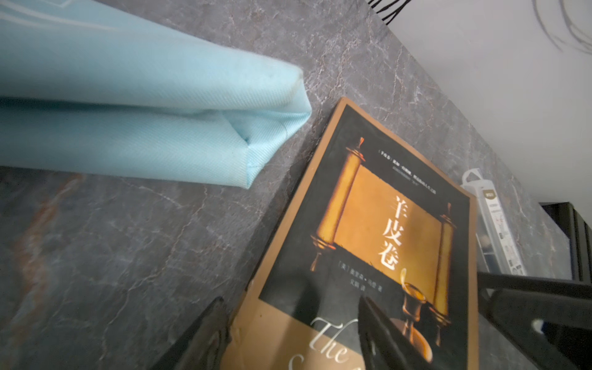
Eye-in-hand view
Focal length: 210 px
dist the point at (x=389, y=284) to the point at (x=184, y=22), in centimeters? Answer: 21.1 centimeters
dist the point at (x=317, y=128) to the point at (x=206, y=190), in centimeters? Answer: 9.3 centimeters
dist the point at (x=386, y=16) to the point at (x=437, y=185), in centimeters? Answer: 25.6 centimeters
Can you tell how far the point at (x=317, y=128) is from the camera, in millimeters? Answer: 163 millimeters
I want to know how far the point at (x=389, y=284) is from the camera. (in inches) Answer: 5.1 inches
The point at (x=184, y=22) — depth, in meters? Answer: 0.141 meters
